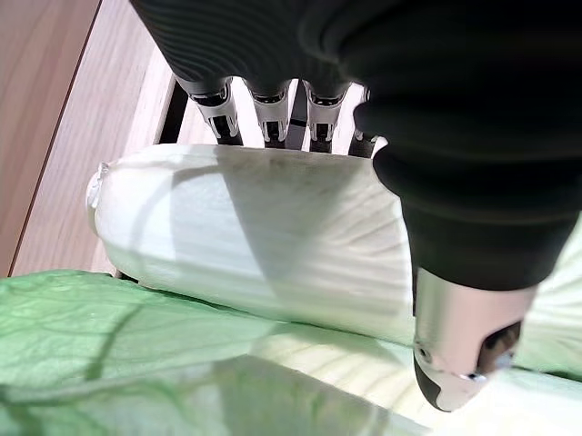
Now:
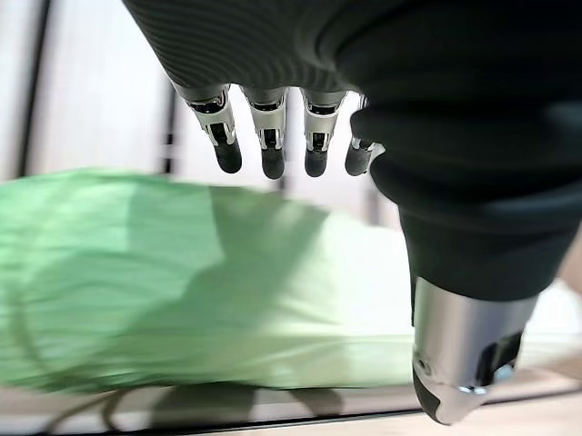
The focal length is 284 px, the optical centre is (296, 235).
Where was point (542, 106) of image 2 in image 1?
on the gripper
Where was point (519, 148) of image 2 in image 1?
on the gripper
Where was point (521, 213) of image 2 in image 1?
on the gripper
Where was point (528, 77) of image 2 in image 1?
on the gripper
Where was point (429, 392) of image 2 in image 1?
on the gripper
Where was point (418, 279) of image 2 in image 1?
on the gripper
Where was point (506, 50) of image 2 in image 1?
on the gripper
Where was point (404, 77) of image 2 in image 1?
on the gripper
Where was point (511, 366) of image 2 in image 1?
on the gripper
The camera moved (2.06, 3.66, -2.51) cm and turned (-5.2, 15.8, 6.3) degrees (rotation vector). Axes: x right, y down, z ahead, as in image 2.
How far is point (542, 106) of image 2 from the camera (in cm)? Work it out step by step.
Match in image 1: it moves with the camera, so can't triangulate
Depth by eye ≈ 4.3 cm
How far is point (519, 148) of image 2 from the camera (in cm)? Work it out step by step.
Match in image 1: it moves with the camera, so can't triangulate
Depth by eye ≈ 4.5 cm
